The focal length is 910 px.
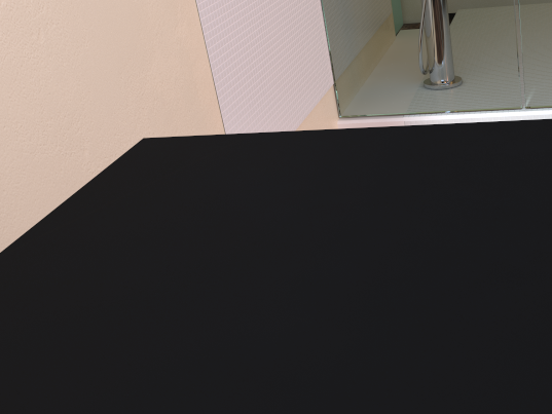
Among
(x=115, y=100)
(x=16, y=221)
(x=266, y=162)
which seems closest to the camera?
(x=266, y=162)

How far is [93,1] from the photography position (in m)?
1.70

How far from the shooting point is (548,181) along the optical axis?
85 centimetres

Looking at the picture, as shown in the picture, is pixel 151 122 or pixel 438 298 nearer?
pixel 438 298

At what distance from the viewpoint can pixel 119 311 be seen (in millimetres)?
740

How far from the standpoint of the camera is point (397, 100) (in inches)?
127

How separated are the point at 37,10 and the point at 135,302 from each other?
921mm

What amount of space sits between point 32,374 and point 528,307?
358mm

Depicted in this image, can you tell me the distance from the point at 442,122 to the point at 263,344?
8.67ft

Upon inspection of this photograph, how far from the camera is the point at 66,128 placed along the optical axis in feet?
5.25

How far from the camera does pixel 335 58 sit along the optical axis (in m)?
3.23

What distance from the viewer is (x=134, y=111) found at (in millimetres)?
1834

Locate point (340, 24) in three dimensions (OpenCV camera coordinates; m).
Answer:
(0.23, -0.64, 3.17)

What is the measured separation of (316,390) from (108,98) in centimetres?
124

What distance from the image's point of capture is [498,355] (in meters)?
0.59

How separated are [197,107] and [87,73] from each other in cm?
48

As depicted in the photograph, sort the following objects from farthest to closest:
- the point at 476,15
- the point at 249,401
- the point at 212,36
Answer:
the point at 476,15, the point at 212,36, the point at 249,401

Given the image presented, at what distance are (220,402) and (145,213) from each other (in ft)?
1.19

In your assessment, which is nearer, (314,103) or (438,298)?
(438,298)

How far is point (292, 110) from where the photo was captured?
2798 mm

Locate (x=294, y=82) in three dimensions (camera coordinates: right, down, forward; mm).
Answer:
(58, -386, 2830)

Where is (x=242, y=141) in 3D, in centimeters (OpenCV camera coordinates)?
(-4, -8, 110)

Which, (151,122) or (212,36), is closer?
(151,122)
